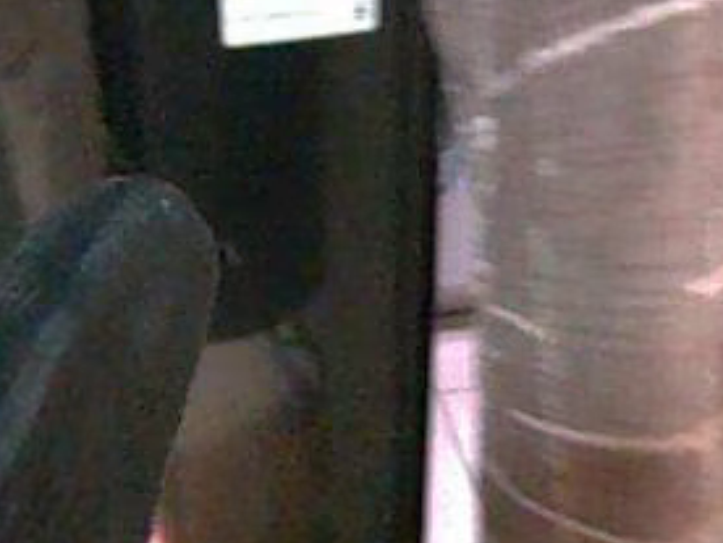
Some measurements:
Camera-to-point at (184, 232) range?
100mm
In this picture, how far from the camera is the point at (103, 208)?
90mm
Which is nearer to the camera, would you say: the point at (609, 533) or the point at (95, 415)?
the point at (95, 415)
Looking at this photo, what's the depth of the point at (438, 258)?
453mm
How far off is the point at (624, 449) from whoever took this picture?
159mm
